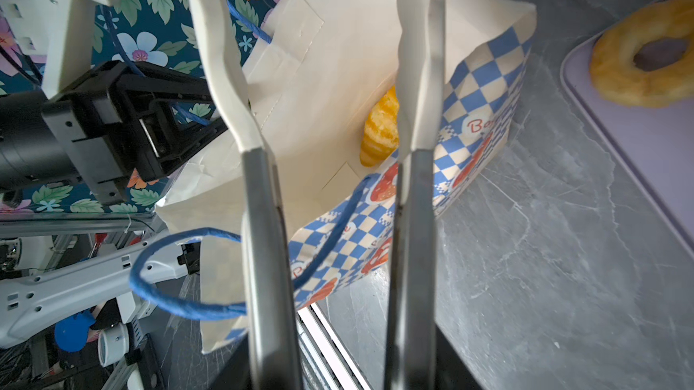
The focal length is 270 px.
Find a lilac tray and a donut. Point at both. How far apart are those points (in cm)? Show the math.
Lilac tray: at (655, 139), depth ≈ 28.8 cm
Donut: at (628, 86), depth ≈ 27.3 cm
Gap across the image ≈ 6.7 cm
Depth gap = 28.8 - 27.3 = 1.5 cm
Straight-line distance = sqrt(gap across the image^2 + depth gap^2) = sqrt(6.7^2 + 1.5^2) = 6.9 cm
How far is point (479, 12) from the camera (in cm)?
12.4
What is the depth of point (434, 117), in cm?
7.6
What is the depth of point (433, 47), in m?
0.075
